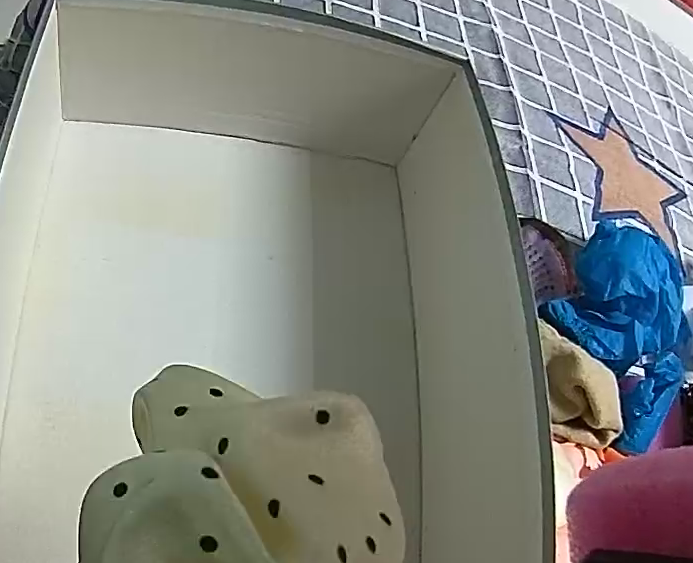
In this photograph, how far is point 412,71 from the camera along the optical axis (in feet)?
1.002

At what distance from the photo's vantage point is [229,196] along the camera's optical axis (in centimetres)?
32.1

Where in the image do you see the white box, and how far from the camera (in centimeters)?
(472,363), 26.3 centimeters

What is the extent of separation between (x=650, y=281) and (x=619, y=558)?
11.59 inches

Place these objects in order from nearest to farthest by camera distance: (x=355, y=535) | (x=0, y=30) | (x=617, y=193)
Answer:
(x=355, y=535)
(x=617, y=193)
(x=0, y=30)

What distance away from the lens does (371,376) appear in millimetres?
302

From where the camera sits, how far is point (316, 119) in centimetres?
33.4

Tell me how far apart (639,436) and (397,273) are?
15.5cm

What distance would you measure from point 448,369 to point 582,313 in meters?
0.113

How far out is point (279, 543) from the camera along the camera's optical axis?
0.243 feet

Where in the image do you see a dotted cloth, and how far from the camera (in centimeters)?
(243, 543), 7.2 centimeters

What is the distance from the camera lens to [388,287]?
329mm

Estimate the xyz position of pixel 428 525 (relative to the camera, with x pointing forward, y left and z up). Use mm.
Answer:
(270, -43, -110)

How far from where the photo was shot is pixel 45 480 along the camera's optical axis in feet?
0.731

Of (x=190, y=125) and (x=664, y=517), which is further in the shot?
(x=190, y=125)

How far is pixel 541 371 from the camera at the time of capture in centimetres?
22.1

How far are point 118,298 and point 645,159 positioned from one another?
0.462m

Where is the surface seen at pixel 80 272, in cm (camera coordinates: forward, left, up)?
(27.2, 12.5, 0.7)

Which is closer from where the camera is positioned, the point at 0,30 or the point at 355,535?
the point at 355,535
